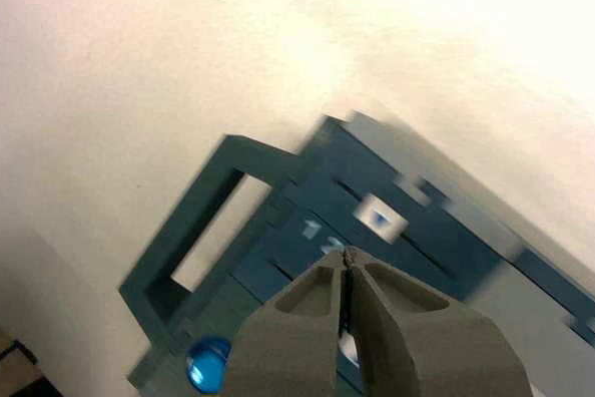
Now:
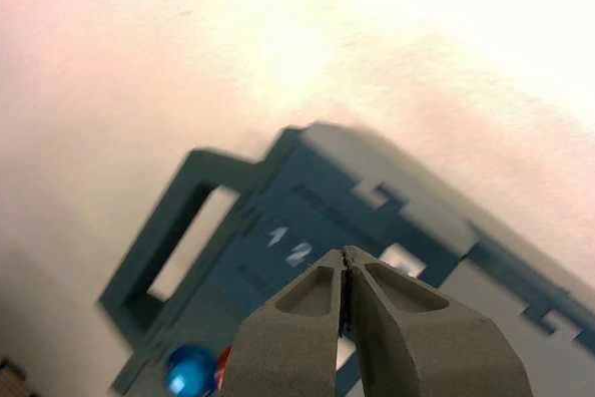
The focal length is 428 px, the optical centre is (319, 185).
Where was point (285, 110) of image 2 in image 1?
[318, 102]
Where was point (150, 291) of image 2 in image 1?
[176, 278]
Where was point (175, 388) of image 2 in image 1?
[195, 381]
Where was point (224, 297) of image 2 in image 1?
[252, 289]
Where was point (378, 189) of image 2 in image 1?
[418, 186]
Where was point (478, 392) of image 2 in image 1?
on the gripper
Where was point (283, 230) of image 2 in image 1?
[318, 223]
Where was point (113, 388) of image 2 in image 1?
[127, 378]
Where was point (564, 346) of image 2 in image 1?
out of view
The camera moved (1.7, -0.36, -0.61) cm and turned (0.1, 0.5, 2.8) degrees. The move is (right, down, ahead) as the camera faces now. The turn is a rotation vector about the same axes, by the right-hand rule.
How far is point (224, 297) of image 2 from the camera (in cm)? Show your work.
Match in image 1: (252, 289)
Lens distortion: small
Without the rotation = (252, 289) rotated by (-0.1, -0.5, -2.8) degrees = (253, 293)
Shift in x = 253 − 224 = 29 px
Pixels from centre = 253 − 319 = -66 px
Depth = (focal length × move right − pixels from centre × move ahead) ÷ shift = (428 × 1.7 − (-66) × (-0.61)) ÷ 29 = (727.6 − 40.26) ÷ 29 = 687.34 ÷ 29 = 23.7 cm
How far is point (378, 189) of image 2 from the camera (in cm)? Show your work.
Match in image 1: (418, 186)
Lens distortion: small
Without the rotation = (418, 186) rotated by (-0.1, -0.5, -2.8) degrees = (414, 182)
Shift in x = 414 − 378 = 36 px
Pixels from centre = 414 − 319 = 95 px
Depth = (focal length × move right − pixels from centre × move ahead) ÷ shift = (428 × 1.7 − 95 × (-0.61)) ÷ 36 = (727.6 − (-57.95)) ÷ 36 = 785.55 ÷ 36 = 21.8 cm
